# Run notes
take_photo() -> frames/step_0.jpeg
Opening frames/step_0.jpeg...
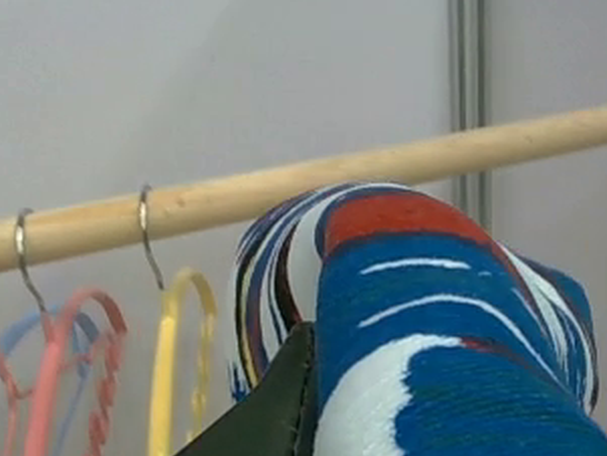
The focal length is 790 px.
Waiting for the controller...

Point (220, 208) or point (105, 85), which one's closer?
point (220, 208)
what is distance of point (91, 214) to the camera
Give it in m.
about 0.436 m
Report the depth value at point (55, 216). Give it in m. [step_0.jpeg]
about 0.431 m
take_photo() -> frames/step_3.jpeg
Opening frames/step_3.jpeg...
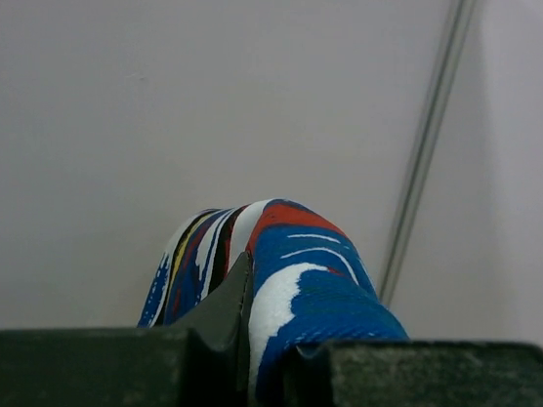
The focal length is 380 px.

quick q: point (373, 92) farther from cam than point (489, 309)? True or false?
false
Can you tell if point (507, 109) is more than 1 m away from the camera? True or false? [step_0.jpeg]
false
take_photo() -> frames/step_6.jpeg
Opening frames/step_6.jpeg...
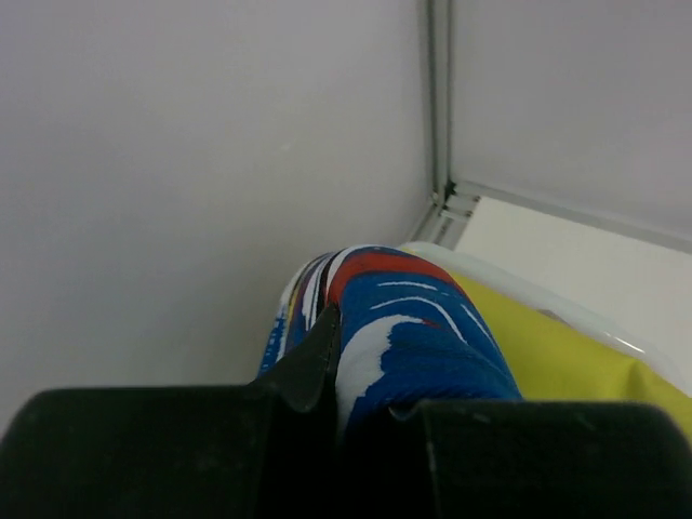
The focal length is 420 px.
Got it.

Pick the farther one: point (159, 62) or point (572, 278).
point (572, 278)
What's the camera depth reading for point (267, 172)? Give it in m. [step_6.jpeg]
about 0.301 m
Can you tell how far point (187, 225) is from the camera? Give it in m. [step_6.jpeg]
about 0.257 m
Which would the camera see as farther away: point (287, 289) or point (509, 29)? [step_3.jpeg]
point (509, 29)
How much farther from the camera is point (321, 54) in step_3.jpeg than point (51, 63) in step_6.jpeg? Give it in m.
0.273 m
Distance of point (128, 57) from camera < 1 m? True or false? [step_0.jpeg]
true
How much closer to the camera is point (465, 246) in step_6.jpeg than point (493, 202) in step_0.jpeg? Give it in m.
0.359 m
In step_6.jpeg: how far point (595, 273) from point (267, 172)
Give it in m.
about 0.392 m
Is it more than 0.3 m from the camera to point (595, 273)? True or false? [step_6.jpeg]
true
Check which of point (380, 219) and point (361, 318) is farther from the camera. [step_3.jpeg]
point (380, 219)
